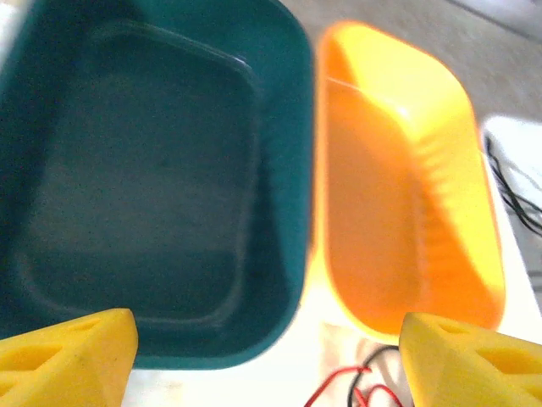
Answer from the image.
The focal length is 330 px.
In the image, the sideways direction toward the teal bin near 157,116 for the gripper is left.
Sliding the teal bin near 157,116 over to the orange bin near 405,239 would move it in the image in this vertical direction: down.
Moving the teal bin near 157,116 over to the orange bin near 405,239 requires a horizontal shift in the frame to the right.
